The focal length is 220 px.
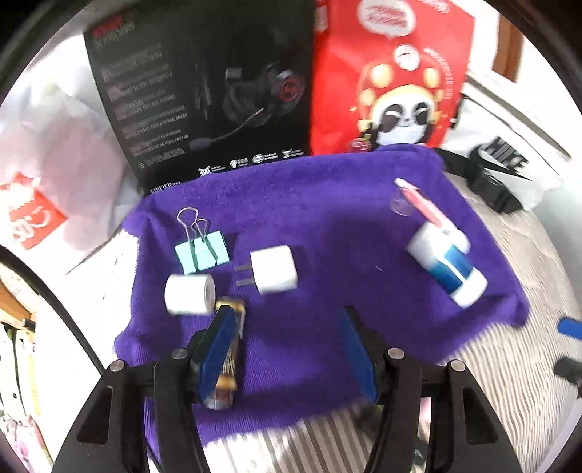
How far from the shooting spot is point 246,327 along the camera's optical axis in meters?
0.159

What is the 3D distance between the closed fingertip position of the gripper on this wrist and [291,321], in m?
0.035

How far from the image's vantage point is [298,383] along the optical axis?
136mm

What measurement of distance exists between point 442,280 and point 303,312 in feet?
0.396

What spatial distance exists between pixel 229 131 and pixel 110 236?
18.8cm

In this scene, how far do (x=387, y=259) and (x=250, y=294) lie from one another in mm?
123

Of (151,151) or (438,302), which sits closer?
(438,302)

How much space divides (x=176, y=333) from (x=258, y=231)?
11.4 centimetres

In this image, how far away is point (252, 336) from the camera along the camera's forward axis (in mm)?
155

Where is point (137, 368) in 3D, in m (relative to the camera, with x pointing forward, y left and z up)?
(0.066, 0.060, -0.046)

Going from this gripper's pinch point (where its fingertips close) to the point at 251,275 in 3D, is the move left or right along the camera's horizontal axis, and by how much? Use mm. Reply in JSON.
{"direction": "left", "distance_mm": 29}

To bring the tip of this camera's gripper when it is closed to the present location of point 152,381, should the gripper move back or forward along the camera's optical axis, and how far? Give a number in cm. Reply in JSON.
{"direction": "back", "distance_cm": 6.9}

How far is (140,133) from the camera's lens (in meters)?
0.163

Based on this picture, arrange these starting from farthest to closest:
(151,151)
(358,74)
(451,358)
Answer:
(151,151)
(358,74)
(451,358)

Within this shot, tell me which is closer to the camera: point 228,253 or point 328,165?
point 228,253

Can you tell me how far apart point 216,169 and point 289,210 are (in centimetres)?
10.1

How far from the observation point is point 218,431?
0.378 ft

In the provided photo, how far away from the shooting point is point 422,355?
0.453 ft

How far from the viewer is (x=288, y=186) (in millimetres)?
217

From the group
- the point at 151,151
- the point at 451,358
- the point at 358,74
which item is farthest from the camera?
the point at 151,151

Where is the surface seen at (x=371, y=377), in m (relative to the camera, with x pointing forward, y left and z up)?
(0.068, -0.031, -0.045)

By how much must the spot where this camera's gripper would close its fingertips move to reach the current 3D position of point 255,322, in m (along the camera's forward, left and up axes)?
(0.030, 0.023, -0.018)

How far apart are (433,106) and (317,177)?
20.0cm

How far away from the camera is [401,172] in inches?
9.01

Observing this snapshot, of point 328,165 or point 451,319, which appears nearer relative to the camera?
point 451,319

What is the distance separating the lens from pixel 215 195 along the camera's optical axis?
0.667 ft

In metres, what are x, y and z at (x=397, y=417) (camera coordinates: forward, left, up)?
(0.045, -0.031, -0.046)
